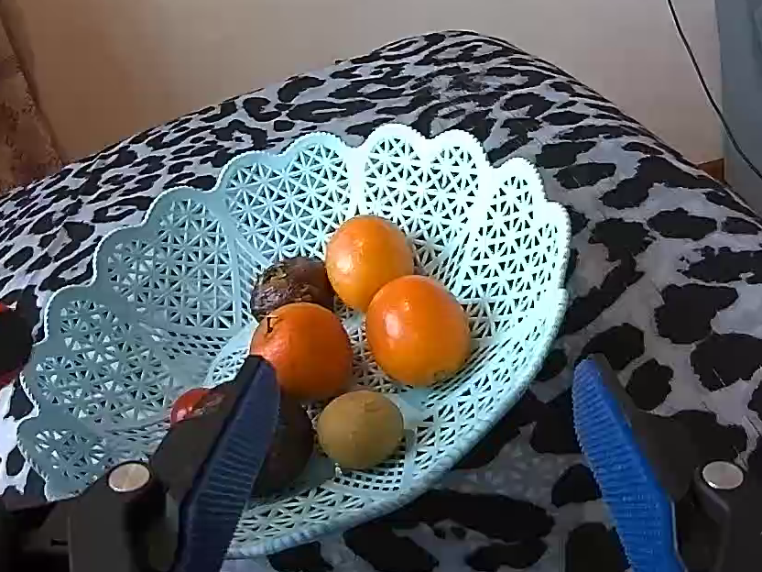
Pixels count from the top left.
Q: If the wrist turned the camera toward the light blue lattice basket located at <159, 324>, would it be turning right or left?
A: Left
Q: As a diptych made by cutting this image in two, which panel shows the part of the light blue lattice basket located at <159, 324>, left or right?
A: Left
